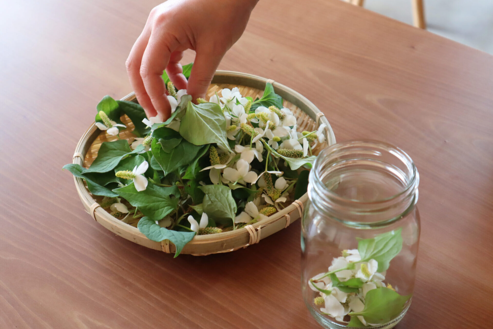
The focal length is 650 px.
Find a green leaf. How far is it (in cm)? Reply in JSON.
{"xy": [151, 199], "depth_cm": 50.1}
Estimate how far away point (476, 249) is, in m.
0.508
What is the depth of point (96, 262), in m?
0.515
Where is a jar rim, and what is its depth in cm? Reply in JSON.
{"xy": [368, 143], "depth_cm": 45.5}
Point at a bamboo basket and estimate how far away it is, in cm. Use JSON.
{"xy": [222, 238], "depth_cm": 47.3}
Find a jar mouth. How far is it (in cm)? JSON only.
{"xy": [371, 163], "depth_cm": 46.6}
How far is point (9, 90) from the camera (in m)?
0.684
